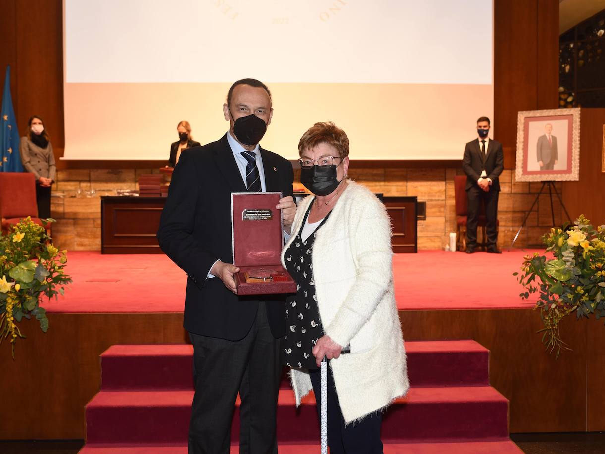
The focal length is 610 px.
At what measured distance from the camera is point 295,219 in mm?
1949

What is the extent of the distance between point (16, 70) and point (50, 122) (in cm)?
71

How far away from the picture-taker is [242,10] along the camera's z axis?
23.6 ft

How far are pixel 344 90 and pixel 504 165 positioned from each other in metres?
2.23

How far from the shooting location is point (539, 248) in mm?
7563

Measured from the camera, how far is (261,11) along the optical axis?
23.6 ft

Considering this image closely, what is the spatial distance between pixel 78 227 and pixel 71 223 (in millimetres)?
102

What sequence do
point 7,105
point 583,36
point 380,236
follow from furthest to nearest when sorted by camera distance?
1. point 583,36
2. point 7,105
3. point 380,236

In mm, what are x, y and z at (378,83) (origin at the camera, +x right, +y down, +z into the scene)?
(912, -1730, 7371)

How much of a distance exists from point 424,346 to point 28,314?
209 cm

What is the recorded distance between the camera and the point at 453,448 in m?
2.87

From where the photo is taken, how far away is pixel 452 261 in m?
6.19

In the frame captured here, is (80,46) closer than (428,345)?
No

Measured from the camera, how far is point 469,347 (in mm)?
3235

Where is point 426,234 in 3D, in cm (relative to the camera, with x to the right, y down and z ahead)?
(157, 10, 776)

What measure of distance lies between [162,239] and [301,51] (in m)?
5.80

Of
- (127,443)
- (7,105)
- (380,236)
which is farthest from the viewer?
(7,105)

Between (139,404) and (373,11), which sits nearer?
(139,404)

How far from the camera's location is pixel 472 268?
5.52m

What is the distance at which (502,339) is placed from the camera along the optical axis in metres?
3.34

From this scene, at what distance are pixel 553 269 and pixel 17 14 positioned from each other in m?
6.89

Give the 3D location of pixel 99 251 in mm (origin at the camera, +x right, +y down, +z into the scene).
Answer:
(-2463, 300, 7349)

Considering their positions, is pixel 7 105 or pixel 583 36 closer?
pixel 7 105
